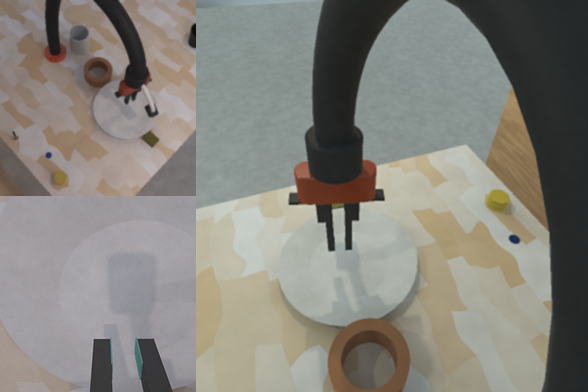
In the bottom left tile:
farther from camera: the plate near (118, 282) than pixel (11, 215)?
Yes

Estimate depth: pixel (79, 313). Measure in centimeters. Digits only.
17.6

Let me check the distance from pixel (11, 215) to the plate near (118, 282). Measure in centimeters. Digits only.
9.4

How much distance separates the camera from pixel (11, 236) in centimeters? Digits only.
13.1

